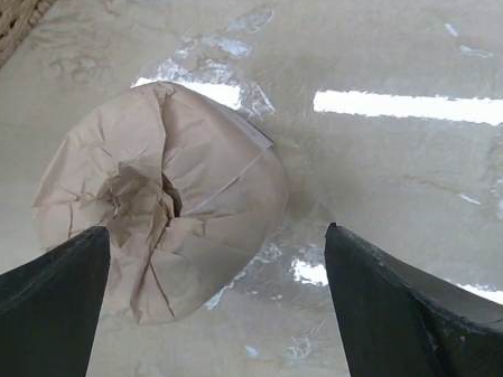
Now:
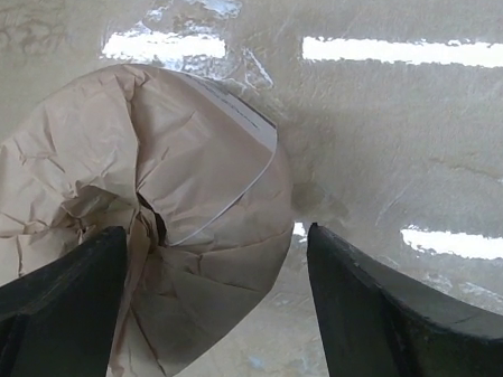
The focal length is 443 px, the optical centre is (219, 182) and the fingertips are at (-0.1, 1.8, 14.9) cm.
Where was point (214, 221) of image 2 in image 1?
[217, 195]
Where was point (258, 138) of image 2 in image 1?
[253, 139]
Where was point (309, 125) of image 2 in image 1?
[303, 145]
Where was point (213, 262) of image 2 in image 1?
[214, 227]
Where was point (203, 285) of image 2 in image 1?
[205, 245]
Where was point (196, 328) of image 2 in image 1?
[198, 279]
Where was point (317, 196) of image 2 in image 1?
[309, 204]
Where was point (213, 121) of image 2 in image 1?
[220, 123]
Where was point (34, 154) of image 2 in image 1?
[89, 143]
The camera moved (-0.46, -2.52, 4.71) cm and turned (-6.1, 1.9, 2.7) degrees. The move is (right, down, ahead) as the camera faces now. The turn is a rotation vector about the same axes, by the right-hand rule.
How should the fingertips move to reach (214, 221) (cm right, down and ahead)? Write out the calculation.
Same point in image 1: (217, 195)
Lens distortion: small
Corrected for the turn = (217, 195) rotated by (6.1, -1.9, -2.7) degrees = (202, 148)
Disparity in y = 148 - 221 = -73 px
Pixels from centre = 148 - 182 = -34 px
Depth = (focal length × move down - pixels from centre × move ahead) / disparity = (443 × (-2.52) - (-34) × 4.71) / (-73) = (-1116.36 - (-160.14)) / (-73) = -956.22 / (-73) = 13.1 cm
Right of the camera = (x - centre x) × depth / focal length = (214 - 219) × 13.1 / 443 = -0.1 cm
Down from the camera = (y - centre y) × depth / focal length = (221 - 182) × 13.1 / 443 = 1.2 cm
From the fingertips = (right, down, depth) - fingertips = (-0.1, 1.2, 13.1) - (-0.1, 1.8, 14.9) = (0.0, -0.6, -1.8) cm
Between the fingers? maybe
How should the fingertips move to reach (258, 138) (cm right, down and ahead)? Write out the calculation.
Same point in image 1: (253, 139)
Lens distortion: small
Corrected for the turn = (253, 139) rotated by (6.1, -1.9, -2.7) degrees = (235, 90)
Disparity in y = 90 - 138 = -48 px
Pixels from centre = 90 - 182 = -92 px
Depth = (focal length × move down - pixels from centre × move ahead) / disparity = (443 × (-2.52) - (-92) × 4.71) / (-48) = (-1116.36 - (-433.32)) / (-48) = -683.04 / (-48) = 14.2 cm
Right of the camera = (x - centre x) × depth / focal length = (258 - 219) × 14.2 / 443 = 1.3 cm
Down from the camera = (y - centre y) × depth / focal length = (138 - 182) × 14.2 / 443 = -1.4 cm
From the fingertips = (right, down, depth) - fingertips = (1.3, -1.4, 14.2) - (-0.1, 1.8, 14.9) = (1.4, -3.2, -0.7) cm
Between the fingers? no
